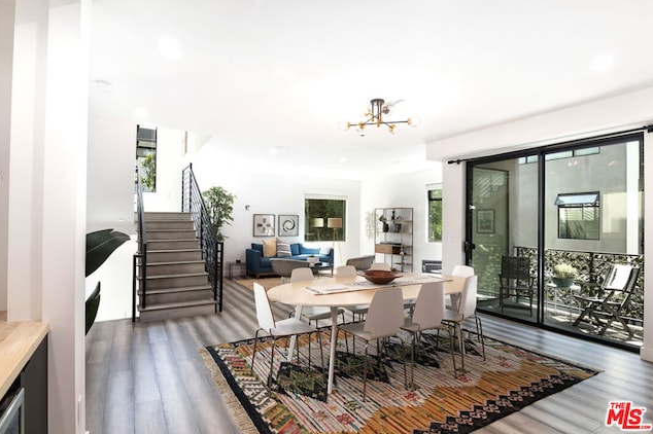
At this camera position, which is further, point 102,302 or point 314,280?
point 102,302

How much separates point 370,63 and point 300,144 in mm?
3341

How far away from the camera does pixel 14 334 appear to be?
58.1 inches

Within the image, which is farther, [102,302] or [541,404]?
[102,302]

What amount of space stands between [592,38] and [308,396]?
335 cm

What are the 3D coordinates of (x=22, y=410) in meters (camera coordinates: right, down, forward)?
(-1.15, 0.73, 1.35)

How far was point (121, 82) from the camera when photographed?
3502 mm

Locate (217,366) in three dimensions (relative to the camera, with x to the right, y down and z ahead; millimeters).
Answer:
(-1000, 1380, 3284)

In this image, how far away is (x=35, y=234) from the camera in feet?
5.59

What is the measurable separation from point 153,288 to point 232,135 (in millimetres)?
2597

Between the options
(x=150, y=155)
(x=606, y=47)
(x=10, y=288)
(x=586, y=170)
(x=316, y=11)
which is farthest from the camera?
(x=150, y=155)

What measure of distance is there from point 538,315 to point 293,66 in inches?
172

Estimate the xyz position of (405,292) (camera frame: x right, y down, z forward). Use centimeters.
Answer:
(73, 70, 331)

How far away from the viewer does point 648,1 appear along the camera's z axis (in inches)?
83.5

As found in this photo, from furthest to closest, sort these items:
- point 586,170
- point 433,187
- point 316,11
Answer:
point 433,187 > point 586,170 > point 316,11

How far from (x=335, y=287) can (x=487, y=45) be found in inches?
92.5

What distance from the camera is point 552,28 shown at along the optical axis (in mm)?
2414

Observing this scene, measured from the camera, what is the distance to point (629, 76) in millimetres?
3201

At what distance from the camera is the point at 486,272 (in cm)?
540

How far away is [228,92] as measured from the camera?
12.2 ft

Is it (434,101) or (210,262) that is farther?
(210,262)

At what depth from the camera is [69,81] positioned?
1734 millimetres

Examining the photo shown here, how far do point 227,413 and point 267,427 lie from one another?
352 millimetres
